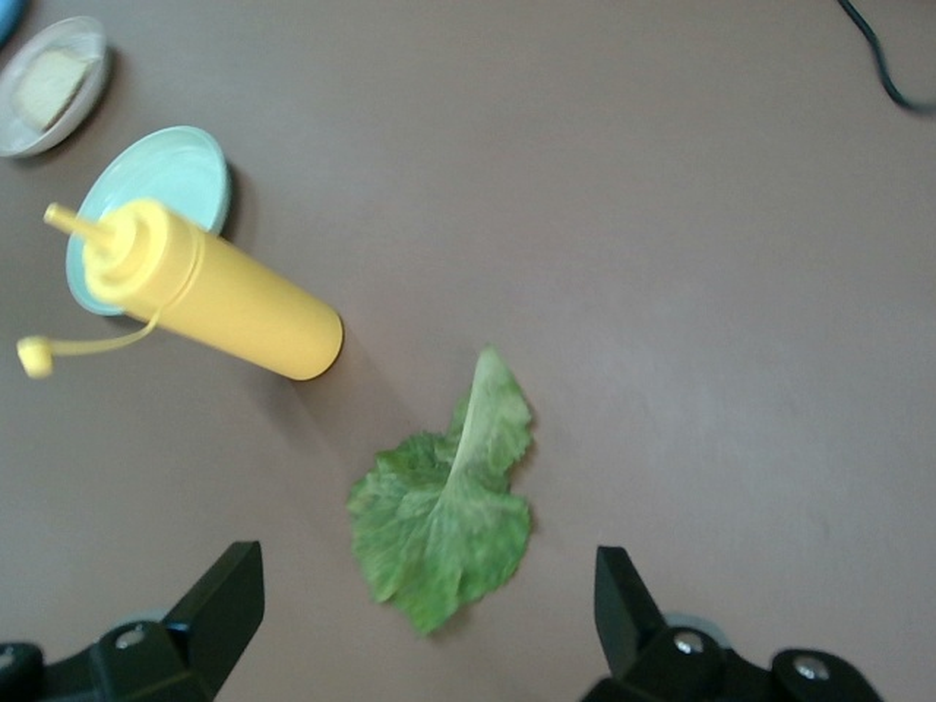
Working rightmost-first in the camera view, which should be grasped before the other, the lettuce at (445, 512) or the bottle at (220, 293)? the lettuce
To carry something from the lettuce at (445, 512) over to the bottle at (220, 293), which direction in the camera image does the arm travel, left or right? left
